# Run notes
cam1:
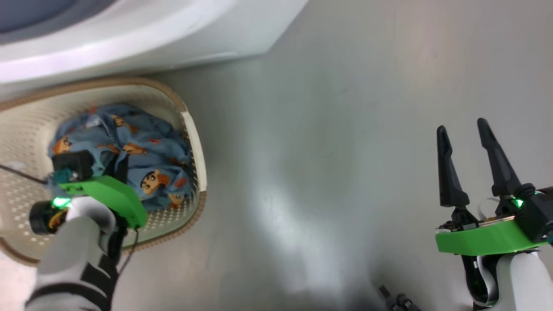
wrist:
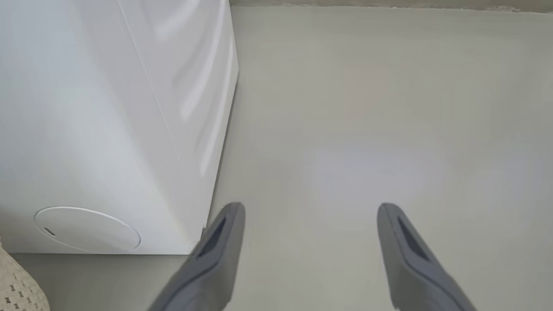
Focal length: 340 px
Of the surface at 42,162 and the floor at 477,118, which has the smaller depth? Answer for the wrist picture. the surface at 42,162
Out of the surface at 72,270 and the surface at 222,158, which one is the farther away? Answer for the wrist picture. The surface at 222,158 is deeper.
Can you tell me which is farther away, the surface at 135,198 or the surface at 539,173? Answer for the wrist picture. It would be the surface at 539,173.
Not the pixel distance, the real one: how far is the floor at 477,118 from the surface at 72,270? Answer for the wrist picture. Roughly 663 mm.
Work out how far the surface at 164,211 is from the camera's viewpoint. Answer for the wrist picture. It's 332 mm away.
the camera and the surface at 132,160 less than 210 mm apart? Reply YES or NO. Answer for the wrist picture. NO
